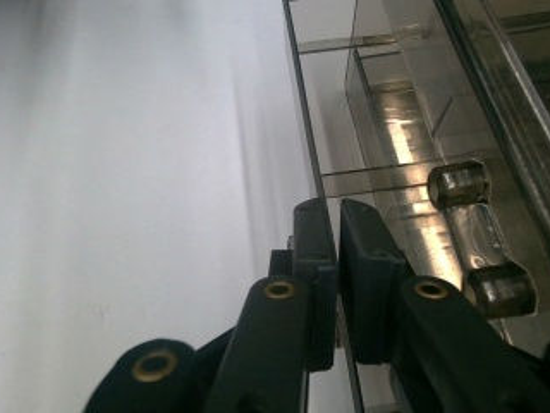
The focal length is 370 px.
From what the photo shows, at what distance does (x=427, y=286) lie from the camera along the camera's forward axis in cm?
6.7

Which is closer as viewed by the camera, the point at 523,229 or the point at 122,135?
the point at 523,229

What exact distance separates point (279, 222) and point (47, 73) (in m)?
0.169

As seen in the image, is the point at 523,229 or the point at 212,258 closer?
the point at 523,229

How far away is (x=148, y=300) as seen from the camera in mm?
169

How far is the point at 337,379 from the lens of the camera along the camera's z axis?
0.144 m

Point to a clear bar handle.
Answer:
(478, 245)

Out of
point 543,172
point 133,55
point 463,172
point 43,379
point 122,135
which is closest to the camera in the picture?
point 543,172

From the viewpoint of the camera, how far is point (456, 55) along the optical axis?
0.069 m

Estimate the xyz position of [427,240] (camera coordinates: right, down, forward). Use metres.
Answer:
(0.066, 0.015, 0.158)

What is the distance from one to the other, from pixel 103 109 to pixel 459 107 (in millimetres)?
197

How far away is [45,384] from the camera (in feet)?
0.522

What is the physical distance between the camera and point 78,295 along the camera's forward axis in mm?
173

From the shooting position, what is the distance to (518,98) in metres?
0.061

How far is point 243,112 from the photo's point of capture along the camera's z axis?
0.206 metres

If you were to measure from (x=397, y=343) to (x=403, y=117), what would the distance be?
0.141 meters

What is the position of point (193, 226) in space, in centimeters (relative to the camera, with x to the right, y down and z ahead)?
(-3.8, 0.9, 18.1)
